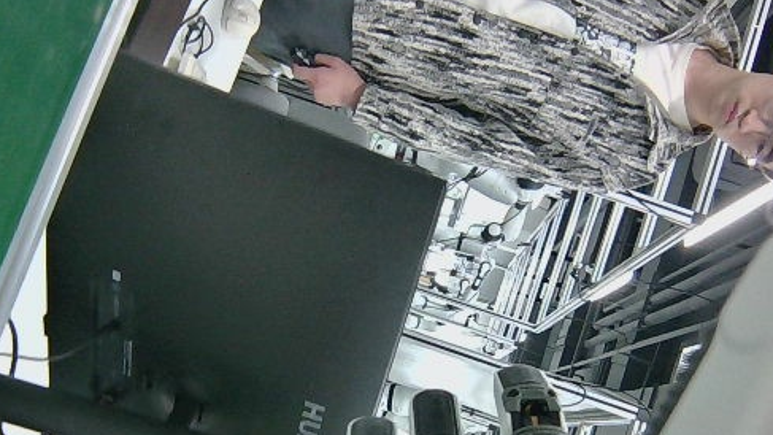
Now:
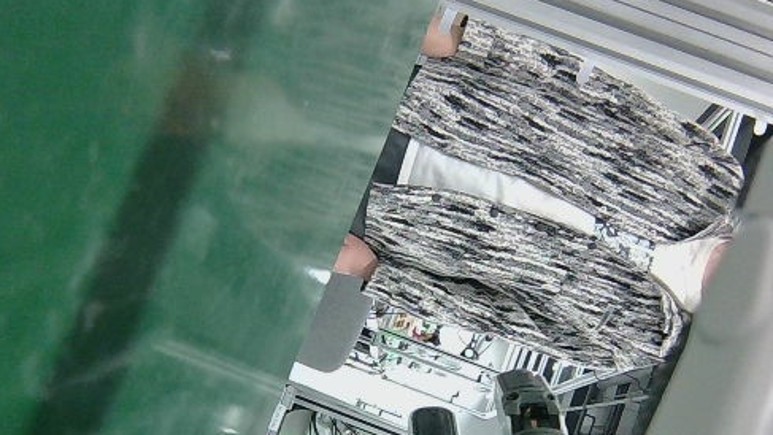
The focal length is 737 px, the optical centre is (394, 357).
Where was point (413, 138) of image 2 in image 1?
out of view
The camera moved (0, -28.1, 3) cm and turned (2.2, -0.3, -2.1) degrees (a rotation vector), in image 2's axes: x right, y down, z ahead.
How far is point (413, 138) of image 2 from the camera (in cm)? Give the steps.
Match in image 1: out of view, so can't triangulate
Estimated depth ≈ 124.9 cm
